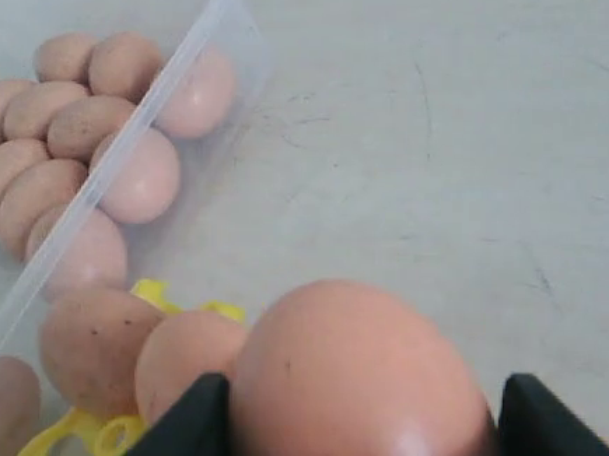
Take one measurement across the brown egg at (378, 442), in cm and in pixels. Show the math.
Physical size ~ 4.0 cm
Edge pixels: (233, 442), (497, 442)
Size in the image = 497 - 233 = 264 px
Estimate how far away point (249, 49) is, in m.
0.375
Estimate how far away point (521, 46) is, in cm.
33.7
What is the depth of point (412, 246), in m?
0.288
